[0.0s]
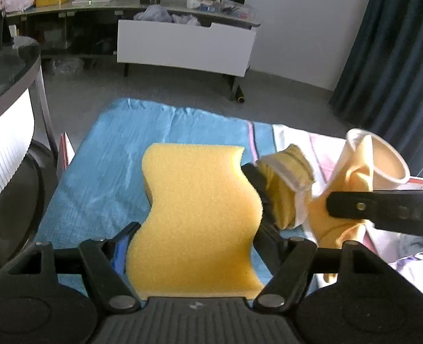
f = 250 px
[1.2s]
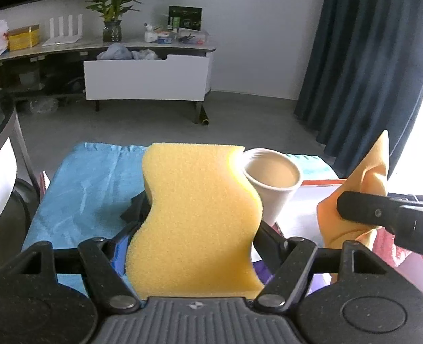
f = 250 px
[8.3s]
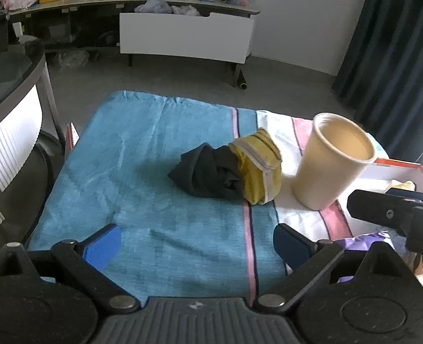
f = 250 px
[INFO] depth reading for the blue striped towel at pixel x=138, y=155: 30 centimetres
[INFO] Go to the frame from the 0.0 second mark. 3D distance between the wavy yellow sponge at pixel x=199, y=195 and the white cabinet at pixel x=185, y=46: 90 centimetres
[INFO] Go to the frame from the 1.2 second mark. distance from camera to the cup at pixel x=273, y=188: 26 centimetres
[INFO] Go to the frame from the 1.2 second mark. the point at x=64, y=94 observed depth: 104 centimetres
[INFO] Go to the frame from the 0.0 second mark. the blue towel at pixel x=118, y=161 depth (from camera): 26 centimetres
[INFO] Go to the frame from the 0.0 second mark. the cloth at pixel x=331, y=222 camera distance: 16 centimetres
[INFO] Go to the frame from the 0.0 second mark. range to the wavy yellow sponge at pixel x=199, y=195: 12 centimetres
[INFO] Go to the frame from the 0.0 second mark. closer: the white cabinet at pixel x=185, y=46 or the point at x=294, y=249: the point at x=294, y=249
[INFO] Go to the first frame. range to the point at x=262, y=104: 119 centimetres
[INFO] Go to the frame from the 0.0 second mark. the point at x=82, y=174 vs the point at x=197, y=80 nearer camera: the point at x=82, y=174
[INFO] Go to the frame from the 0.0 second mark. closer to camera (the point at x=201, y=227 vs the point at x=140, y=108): the point at x=201, y=227
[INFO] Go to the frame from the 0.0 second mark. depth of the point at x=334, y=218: 15 centimetres
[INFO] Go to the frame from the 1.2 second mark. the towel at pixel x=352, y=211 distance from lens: 12 centimetres
